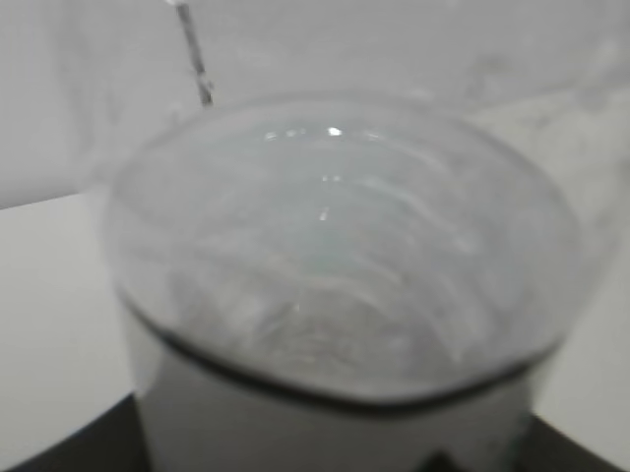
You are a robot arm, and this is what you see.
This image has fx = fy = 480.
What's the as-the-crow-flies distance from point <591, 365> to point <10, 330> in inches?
The distance separating point <591, 365> and point <10, 330> is roughly 10.3 inches.
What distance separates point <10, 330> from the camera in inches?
Seen from the camera, point <10, 330> lies at a depth of 9.5 inches.
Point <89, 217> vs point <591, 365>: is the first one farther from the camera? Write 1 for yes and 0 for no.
1
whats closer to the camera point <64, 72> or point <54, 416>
When point <64, 72> and point <54, 416> are compared by distance to the camera, the closer is point <54, 416>.
